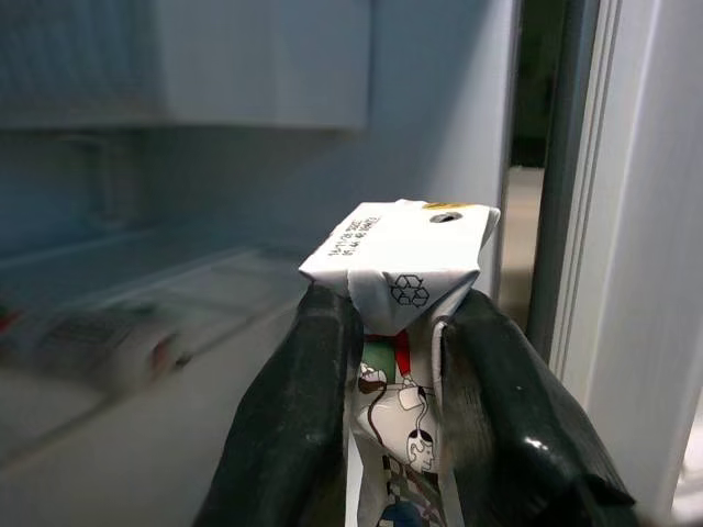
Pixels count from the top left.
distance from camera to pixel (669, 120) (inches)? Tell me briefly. Pixel (669, 120) appears at a camera distance of 10.2 in.
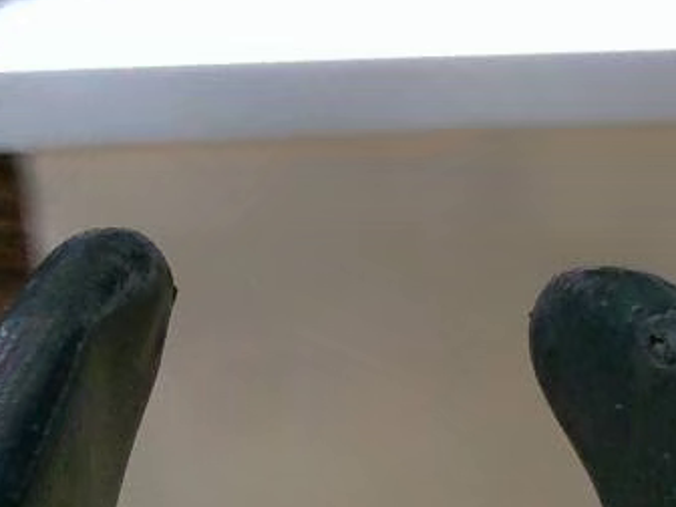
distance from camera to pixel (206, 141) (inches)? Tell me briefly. Pixel (206, 141) appears at a camera distance of 13.5 in.
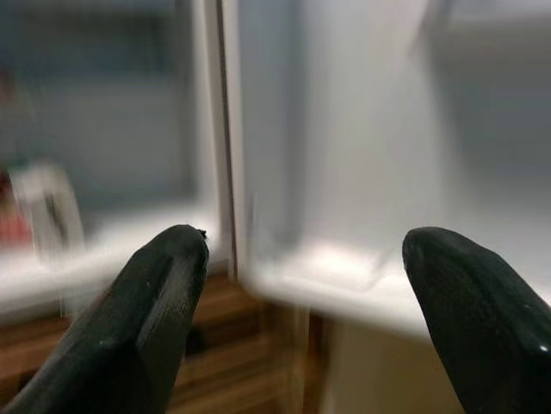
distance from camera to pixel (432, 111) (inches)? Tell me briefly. Pixel (432, 111) appears at a camera distance of 10.5 in.
